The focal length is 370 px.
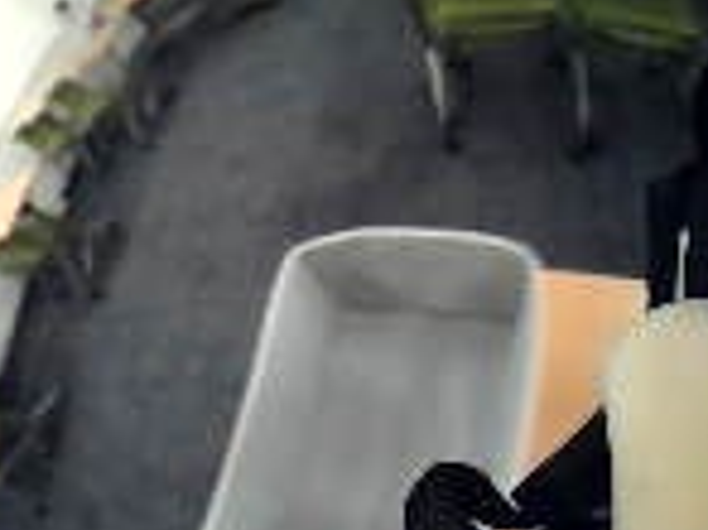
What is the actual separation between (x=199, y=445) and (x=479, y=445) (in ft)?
4.002

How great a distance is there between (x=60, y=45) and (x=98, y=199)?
67.66 inches

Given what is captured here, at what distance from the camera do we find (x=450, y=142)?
1.504 m

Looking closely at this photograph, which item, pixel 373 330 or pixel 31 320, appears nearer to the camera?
pixel 373 330

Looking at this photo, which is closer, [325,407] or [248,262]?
[325,407]

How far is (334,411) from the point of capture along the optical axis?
43.3 cm

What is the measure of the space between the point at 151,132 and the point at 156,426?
206.1 cm

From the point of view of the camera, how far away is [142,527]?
43.84 inches

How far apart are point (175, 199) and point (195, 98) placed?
90.0cm

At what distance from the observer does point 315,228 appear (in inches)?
61.24

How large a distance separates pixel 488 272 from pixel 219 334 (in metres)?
1.310

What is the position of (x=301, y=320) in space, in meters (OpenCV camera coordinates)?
(-0.053, 0.057, 0.395)

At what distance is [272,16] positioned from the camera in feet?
8.274

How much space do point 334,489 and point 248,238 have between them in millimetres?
1378

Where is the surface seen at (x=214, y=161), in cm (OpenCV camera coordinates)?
(-72.1, -59.1, 196.1)

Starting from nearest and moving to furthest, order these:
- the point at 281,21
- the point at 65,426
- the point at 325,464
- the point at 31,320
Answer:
the point at 325,464 < the point at 65,426 < the point at 31,320 < the point at 281,21

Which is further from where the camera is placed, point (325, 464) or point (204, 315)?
point (204, 315)

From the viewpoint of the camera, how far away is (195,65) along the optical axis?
2.595 metres

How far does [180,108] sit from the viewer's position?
2358 millimetres

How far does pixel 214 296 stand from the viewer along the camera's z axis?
154.6 centimetres

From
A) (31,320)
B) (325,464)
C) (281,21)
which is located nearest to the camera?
(325,464)

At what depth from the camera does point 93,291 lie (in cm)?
176.8

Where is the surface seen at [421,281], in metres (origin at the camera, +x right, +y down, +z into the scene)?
(0.066, 0.015, 0.392)
